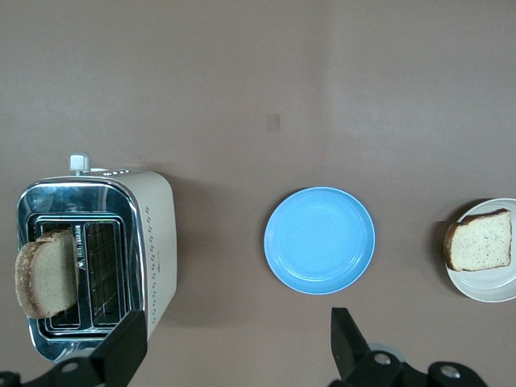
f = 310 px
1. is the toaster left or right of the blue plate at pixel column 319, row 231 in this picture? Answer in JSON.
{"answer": "left"}
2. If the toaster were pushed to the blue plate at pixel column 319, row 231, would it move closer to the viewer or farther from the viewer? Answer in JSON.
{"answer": "farther"}
